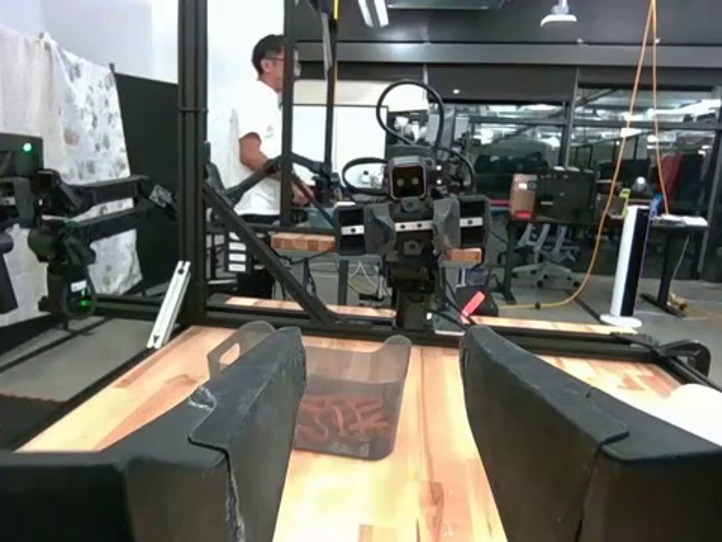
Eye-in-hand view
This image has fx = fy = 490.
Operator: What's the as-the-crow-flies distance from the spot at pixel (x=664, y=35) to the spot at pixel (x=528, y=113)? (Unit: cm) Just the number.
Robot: 116.7
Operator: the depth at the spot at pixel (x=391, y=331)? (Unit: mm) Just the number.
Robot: 774
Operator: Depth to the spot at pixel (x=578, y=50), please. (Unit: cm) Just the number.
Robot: 389.2
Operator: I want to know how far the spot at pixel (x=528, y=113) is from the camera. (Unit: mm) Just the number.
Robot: 4036
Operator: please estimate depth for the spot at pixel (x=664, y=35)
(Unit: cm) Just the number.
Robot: 388.1
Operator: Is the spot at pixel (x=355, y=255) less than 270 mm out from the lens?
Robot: No.
